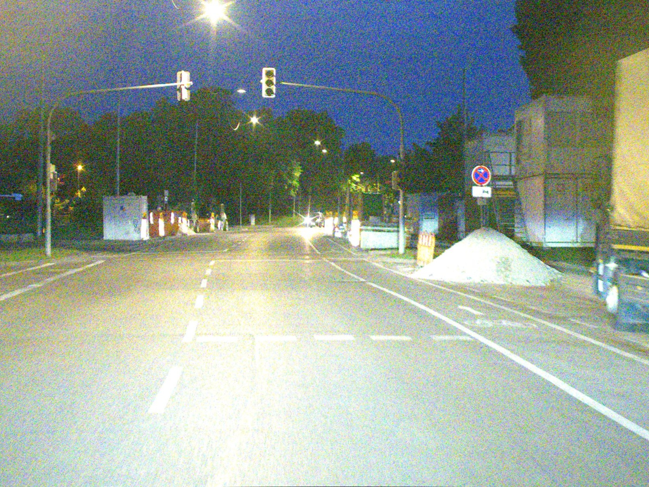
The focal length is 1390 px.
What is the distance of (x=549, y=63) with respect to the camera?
61035mm

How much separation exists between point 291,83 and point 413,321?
101 feet

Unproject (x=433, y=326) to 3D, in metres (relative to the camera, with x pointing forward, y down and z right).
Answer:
(18.78, 1.11, 1.47)

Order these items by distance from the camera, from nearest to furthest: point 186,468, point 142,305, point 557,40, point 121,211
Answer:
point 186,468 < point 142,305 < point 557,40 < point 121,211

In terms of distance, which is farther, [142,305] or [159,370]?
[142,305]

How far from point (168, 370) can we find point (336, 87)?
36632 mm

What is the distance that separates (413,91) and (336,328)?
80.6ft

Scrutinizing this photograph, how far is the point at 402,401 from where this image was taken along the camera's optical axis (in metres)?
11.3

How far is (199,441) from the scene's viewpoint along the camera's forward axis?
30.7 ft

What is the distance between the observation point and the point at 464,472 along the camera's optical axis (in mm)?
8304

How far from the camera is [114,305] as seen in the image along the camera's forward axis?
22.8m

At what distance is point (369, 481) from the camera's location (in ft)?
26.3

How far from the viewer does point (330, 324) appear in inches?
754

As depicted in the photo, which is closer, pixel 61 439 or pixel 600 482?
pixel 600 482

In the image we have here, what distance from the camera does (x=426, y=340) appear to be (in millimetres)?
16839

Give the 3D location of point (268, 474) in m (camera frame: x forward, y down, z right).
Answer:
(8.32, 1.37, -0.33)

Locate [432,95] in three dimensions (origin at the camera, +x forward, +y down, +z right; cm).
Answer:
(4216, -446, 328)

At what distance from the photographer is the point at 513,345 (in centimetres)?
1632

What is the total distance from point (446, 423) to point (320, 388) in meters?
2.27

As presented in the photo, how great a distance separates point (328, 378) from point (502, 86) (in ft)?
98.7

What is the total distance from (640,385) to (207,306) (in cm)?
1114

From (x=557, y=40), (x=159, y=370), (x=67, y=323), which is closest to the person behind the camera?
(x=159, y=370)
